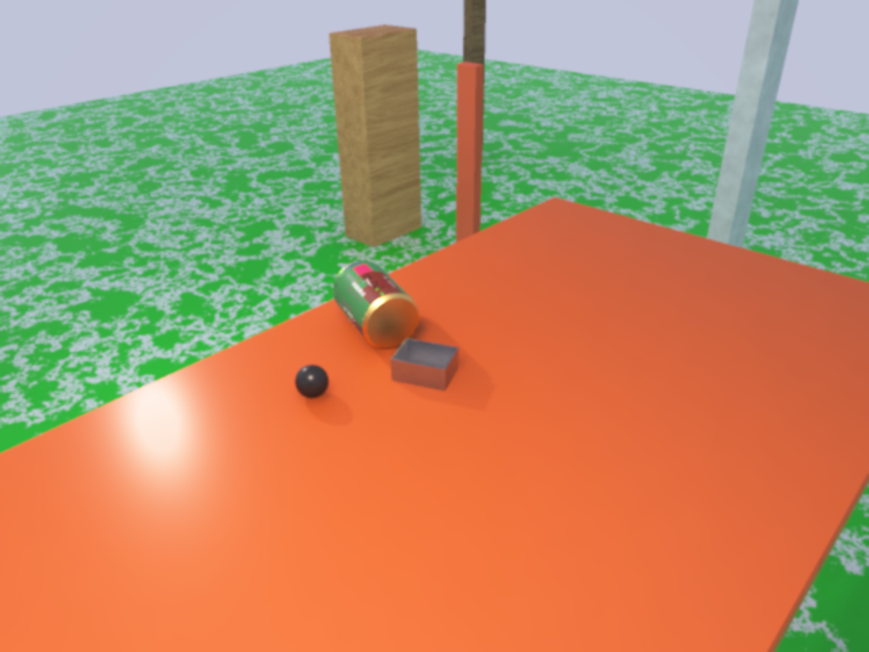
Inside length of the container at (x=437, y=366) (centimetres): 6 centimetres
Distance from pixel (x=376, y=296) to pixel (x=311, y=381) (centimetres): 13 centimetres
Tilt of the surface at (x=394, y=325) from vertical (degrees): 0°
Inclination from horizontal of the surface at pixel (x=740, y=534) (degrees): 0°
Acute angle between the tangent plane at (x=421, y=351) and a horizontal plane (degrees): 90°
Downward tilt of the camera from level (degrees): 30°
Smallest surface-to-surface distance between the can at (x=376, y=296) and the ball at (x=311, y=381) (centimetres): 8 centimetres
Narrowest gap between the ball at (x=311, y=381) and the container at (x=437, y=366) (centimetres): 7 centimetres
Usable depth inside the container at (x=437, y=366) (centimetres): 3 centimetres
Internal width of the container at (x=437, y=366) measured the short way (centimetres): 4 centimetres
